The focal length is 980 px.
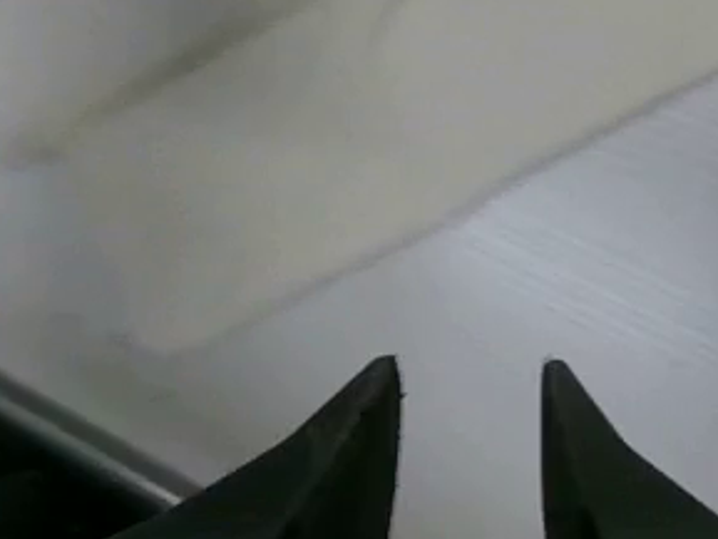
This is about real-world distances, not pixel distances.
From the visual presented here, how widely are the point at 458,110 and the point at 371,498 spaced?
0.260 m

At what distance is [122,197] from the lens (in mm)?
467

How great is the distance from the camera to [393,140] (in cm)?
38.1

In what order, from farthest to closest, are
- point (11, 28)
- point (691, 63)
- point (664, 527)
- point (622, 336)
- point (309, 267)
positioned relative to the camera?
point (11, 28) → point (309, 267) → point (622, 336) → point (691, 63) → point (664, 527)

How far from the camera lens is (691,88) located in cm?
31.3

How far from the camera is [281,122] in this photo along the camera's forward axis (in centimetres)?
40.7

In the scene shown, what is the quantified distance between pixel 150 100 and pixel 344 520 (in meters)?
0.368

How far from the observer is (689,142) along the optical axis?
1.044 feet

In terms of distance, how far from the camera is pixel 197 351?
18.50 inches

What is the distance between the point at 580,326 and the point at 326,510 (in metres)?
0.283

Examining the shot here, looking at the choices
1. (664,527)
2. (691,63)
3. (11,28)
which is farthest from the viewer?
(11,28)

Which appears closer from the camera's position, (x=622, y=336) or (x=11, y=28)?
(x=622, y=336)

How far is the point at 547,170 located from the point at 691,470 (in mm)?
125

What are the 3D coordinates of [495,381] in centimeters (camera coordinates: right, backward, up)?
(5.5, -38.7, -4.5)

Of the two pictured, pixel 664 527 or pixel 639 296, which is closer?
pixel 664 527

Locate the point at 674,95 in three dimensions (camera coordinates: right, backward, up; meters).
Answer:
(0.106, -0.317, 0.059)

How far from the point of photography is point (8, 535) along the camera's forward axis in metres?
0.495

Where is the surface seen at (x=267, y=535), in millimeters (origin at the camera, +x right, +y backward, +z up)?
(-7, -84, -22)

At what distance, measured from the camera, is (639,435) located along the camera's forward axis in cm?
35.9

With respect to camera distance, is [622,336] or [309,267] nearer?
[622,336]

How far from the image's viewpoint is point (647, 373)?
351 millimetres

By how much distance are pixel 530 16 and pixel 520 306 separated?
0.109m

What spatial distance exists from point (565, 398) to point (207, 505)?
55 millimetres
